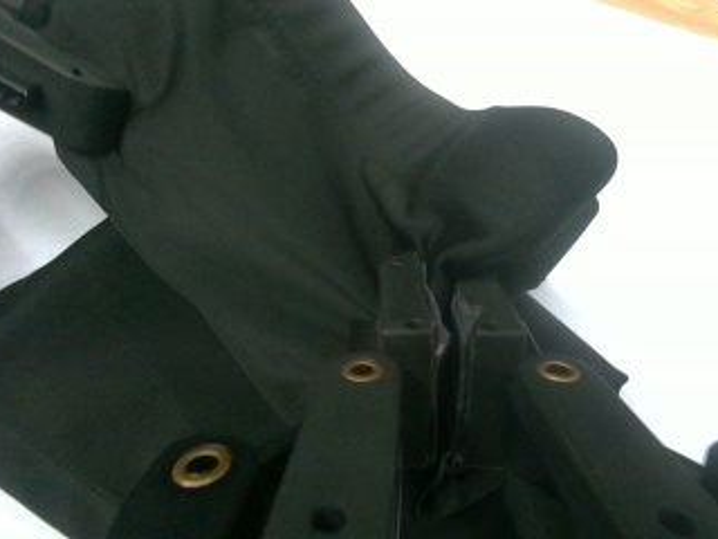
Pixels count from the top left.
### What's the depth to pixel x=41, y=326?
18.0 centimeters

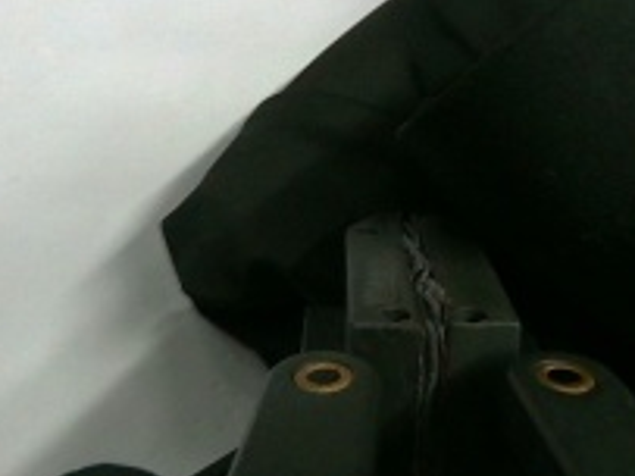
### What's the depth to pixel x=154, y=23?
16.5 centimeters

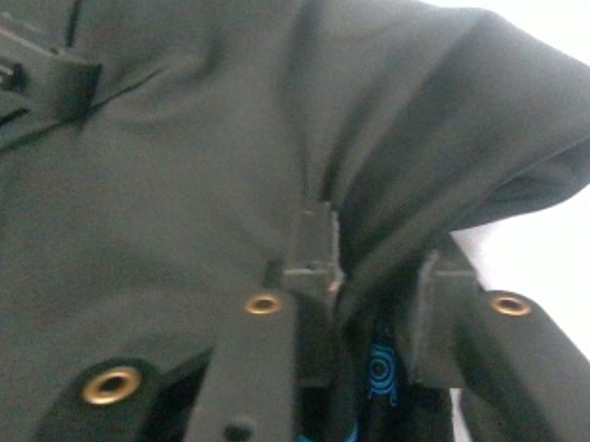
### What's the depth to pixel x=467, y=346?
6.1 centimeters

